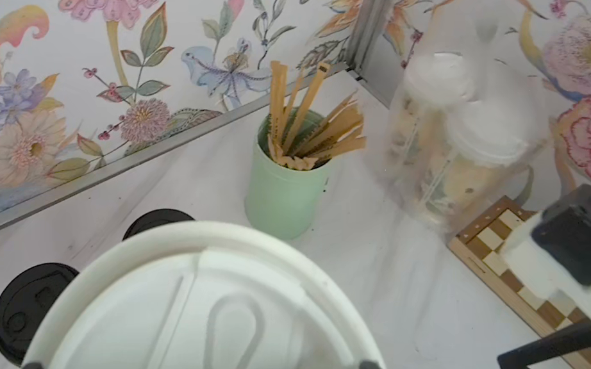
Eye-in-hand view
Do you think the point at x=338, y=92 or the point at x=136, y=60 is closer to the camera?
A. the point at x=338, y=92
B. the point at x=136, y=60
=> B.
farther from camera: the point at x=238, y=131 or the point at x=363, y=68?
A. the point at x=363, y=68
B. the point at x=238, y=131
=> A.
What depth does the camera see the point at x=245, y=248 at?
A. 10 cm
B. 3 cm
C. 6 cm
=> A.
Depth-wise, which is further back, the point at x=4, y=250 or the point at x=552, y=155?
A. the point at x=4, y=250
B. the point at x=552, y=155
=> B.
